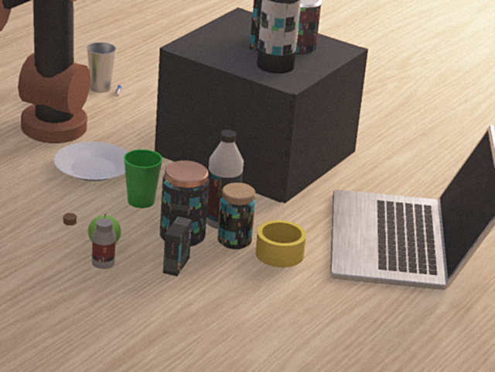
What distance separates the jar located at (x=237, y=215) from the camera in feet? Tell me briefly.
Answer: That's 8.8 ft.
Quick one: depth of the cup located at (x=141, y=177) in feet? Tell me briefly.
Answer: Roughly 9.1 ft from the viewpoint.
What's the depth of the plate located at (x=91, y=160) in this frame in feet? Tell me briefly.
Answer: It's 9.7 ft away.
